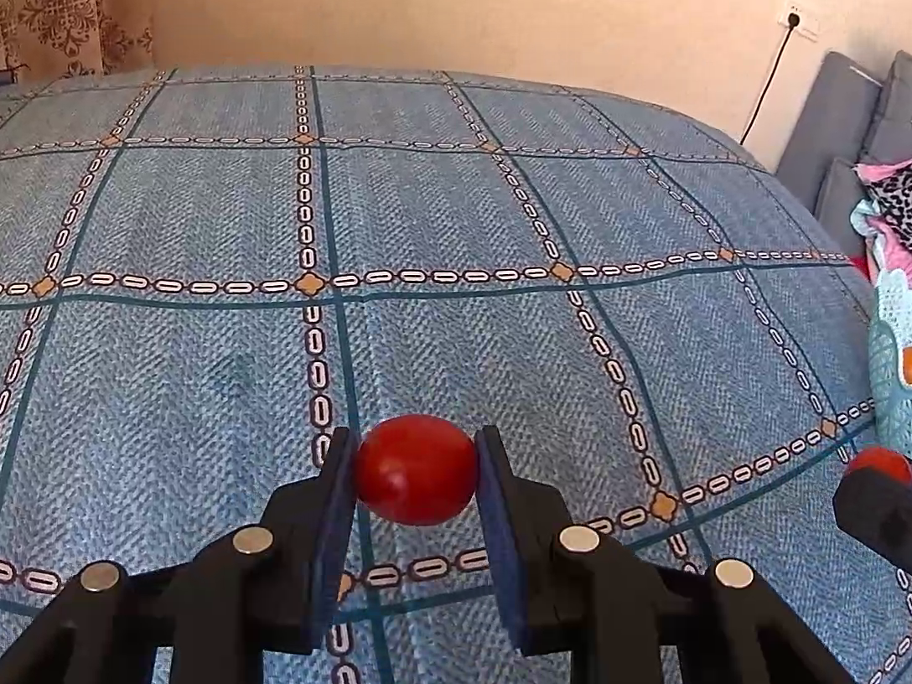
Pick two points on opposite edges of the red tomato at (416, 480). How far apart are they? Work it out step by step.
Real span ~ 2.5 cm
Opposite edges: (416, 414), (416, 525)
Span in the image = 525 - 414 = 111 px
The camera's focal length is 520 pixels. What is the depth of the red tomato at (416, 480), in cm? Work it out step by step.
Depth = focal length * real span / span in the image = 520 * 2.5 / 111 = 11.7 cm
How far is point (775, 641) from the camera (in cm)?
4.9
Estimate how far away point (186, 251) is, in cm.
22.4
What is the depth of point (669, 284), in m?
0.259
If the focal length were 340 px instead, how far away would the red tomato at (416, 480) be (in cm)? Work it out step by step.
Depth = focal length * real span / span in the image = 340 * 2.5 / 111 = 7.7 cm
